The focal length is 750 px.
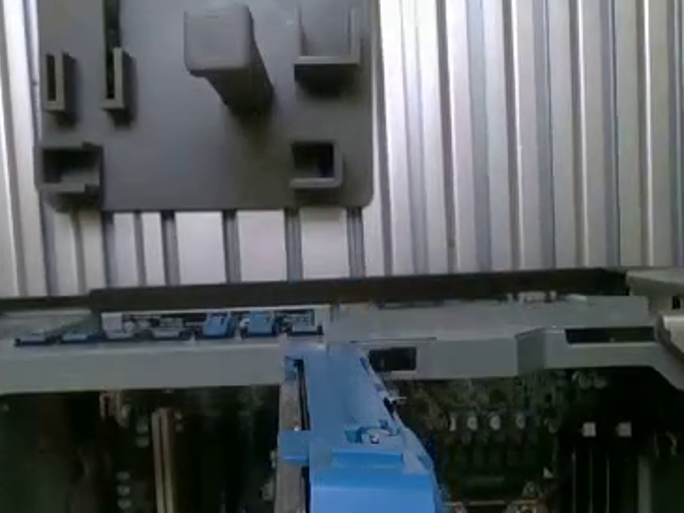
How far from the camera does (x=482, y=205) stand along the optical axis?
18.44 inches

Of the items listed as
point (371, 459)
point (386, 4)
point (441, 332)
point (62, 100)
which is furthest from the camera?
point (386, 4)

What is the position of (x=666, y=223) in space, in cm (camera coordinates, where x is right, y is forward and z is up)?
(19.7, 47.1, 1.9)

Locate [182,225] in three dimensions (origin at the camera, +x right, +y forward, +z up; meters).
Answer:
(-0.100, 0.462, 0.019)

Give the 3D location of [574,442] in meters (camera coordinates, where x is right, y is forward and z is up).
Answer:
(0.141, 0.459, -0.114)

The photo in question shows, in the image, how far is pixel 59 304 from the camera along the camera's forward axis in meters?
0.454

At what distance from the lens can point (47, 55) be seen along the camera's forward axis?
435 mm

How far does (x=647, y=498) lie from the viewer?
1.501 ft

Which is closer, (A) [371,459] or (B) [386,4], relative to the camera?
(A) [371,459]

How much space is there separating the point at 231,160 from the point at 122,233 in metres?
0.083

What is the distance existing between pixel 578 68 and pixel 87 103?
300 mm

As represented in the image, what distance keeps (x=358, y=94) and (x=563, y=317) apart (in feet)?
0.638

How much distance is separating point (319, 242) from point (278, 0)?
0.148 m

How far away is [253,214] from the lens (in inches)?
18.24

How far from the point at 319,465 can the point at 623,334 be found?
23.7cm

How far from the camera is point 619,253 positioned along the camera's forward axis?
47.0 centimetres

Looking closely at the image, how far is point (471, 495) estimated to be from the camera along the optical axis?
45.7cm

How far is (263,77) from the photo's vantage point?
396 mm

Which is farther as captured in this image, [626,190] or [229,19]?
[626,190]

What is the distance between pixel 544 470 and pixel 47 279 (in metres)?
0.332

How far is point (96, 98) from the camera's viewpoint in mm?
452

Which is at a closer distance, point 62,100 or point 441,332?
point 441,332

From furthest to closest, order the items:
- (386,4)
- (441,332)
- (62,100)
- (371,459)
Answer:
(386,4) → (62,100) → (441,332) → (371,459)
